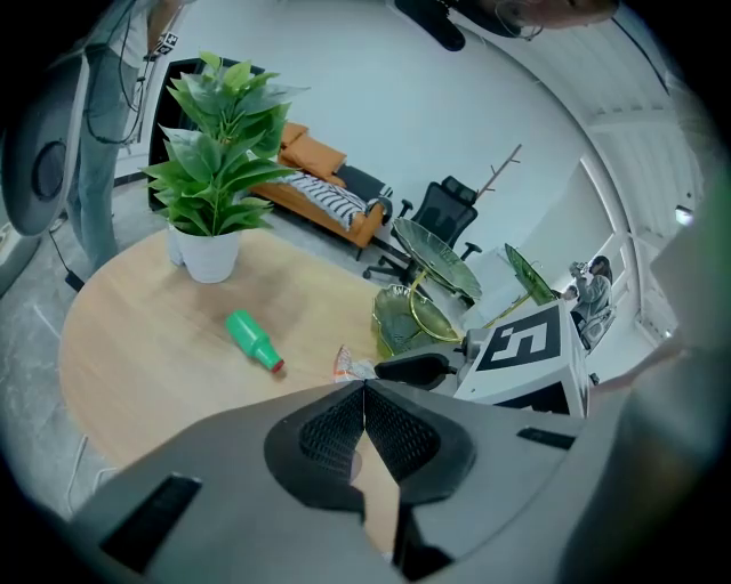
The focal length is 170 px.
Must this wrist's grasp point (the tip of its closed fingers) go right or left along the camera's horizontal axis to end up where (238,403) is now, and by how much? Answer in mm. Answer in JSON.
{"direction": "left", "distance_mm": 149}

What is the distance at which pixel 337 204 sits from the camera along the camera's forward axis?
1226 millimetres

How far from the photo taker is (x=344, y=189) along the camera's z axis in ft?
4.862

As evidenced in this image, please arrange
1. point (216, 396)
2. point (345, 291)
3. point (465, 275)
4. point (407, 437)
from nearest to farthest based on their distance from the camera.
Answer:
1. point (407, 437)
2. point (216, 396)
3. point (465, 275)
4. point (345, 291)

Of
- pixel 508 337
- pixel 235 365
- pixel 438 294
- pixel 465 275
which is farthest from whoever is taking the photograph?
pixel 438 294

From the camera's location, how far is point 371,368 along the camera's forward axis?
23.0 centimetres

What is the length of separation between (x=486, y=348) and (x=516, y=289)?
2011 millimetres

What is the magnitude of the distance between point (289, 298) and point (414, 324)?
0.278m

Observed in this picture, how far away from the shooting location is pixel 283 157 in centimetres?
132.0

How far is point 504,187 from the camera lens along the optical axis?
134.4cm

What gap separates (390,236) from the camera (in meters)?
1.929

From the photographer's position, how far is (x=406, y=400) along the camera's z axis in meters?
0.074

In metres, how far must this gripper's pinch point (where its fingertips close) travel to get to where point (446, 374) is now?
0.077

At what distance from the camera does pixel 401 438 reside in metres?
0.066

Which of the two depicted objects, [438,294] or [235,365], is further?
[438,294]

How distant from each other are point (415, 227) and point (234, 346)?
1.229 ft

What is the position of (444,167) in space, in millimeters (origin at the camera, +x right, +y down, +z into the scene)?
(807, -1283, 1400)

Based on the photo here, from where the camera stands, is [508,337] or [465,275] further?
[465,275]

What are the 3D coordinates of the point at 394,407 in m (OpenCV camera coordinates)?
(0.015, 0.053, 0.073)

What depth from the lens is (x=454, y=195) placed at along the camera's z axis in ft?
4.410

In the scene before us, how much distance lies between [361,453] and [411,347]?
21.9cm

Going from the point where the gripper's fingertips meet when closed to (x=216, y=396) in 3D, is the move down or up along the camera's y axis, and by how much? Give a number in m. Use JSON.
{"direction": "down", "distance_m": 0.060}

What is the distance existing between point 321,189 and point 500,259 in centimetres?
191.2

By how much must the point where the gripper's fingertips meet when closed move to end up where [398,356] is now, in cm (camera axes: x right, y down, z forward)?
(3.5, 2.3, 9.7)

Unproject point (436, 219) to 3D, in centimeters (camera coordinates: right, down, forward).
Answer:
(64.8, -67.6, 139.8)

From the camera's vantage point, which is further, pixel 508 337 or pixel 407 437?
pixel 508 337

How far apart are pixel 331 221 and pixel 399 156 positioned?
1.020m
